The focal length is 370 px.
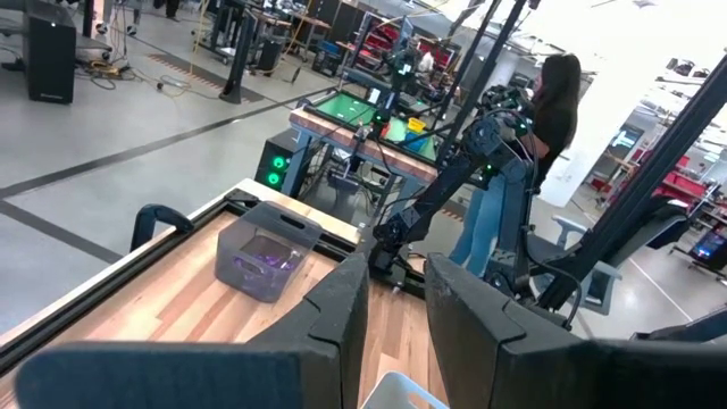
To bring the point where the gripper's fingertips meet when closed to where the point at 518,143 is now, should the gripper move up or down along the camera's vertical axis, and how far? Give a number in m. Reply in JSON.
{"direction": "up", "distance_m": 0.126}

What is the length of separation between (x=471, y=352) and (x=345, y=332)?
0.089ft

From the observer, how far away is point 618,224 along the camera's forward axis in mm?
685

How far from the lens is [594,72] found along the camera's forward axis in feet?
14.233

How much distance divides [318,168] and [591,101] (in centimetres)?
355.1

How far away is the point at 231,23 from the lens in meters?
4.848

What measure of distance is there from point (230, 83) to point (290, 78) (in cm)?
163.7

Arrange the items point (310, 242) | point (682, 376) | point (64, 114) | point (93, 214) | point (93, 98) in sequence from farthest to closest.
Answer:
1. point (93, 98)
2. point (64, 114)
3. point (93, 214)
4. point (310, 242)
5. point (682, 376)

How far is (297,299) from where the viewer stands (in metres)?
0.671

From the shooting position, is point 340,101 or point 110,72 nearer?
point 340,101

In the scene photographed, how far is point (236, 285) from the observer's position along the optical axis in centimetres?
63.0

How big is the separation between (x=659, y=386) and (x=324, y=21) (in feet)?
18.533

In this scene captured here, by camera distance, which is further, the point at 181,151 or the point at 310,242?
the point at 181,151

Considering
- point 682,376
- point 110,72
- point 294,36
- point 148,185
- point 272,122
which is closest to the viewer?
point 682,376

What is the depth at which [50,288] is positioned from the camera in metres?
1.445

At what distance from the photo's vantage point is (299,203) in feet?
3.169

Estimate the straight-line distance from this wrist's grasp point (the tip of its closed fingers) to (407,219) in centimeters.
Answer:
65.1

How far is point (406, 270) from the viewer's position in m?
0.851

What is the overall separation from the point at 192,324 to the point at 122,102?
10.721 feet

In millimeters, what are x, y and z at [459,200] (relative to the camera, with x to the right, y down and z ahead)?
(961, -71, 3781)

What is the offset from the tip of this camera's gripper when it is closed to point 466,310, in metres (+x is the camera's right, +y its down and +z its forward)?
(0.010, 0.002, -0.036)

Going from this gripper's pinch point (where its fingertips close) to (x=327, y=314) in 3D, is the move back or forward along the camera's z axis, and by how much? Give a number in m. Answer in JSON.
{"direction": "back", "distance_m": 0.042}

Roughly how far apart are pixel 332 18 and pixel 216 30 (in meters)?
1.543

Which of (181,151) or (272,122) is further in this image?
(272,122)

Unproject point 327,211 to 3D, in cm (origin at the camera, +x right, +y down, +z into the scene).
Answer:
(-27.4, 3.2, 266.2)

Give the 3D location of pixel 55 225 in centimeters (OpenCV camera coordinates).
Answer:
(-146.5, 8.5, 171.7)

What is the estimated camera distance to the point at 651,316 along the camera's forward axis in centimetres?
325.3
